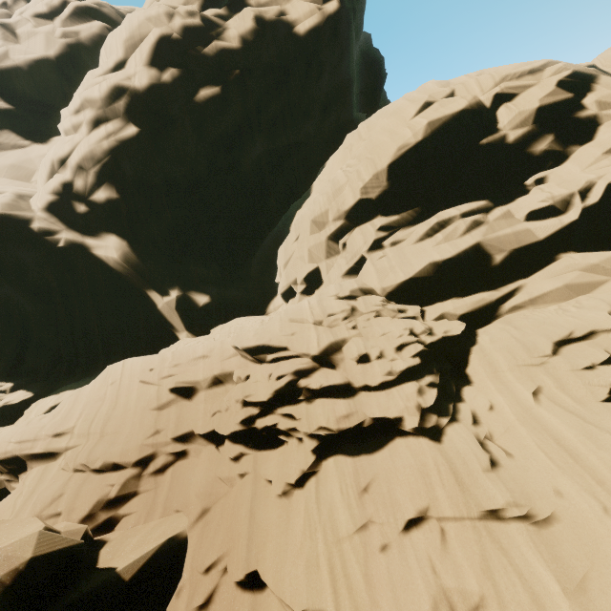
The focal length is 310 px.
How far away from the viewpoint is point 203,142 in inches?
993

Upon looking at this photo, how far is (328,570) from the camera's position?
22.1 ft

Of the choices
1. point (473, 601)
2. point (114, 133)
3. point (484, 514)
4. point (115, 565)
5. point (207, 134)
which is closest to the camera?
point (115, 565)

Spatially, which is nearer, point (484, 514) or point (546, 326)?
point (484, 514)

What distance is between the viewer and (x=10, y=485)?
1252 cm

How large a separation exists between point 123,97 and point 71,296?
15316 mm

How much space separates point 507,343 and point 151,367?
1416cm

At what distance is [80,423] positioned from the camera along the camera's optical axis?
1295cm

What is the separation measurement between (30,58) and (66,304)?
31077mm

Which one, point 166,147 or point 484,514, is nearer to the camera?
point 484,514

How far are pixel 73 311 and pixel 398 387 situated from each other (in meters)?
23.0

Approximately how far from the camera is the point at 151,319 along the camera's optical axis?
66.9ft

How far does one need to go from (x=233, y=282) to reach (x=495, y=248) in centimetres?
1816

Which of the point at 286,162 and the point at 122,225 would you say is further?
the point at 286,162

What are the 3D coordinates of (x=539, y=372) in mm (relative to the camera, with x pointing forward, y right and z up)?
(9578, 7348, -2110)

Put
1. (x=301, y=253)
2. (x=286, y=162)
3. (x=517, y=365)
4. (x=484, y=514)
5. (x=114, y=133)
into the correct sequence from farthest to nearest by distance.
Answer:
1. (x=286, y=162)
2. (x=114, y=133)
3. (x=301, y=253)
4. (x=517, y=365)
5. (x=484, y=514)

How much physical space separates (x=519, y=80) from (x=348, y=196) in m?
9.49

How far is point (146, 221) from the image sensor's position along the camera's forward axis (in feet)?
77.9

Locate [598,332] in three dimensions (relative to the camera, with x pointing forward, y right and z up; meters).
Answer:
(9.75, 9.34, -0.87)

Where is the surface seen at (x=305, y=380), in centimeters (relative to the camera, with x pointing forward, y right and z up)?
(995, -2, -244)

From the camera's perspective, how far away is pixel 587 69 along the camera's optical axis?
552 inches

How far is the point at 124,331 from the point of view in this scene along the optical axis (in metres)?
20.7

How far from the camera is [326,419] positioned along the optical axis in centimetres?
888
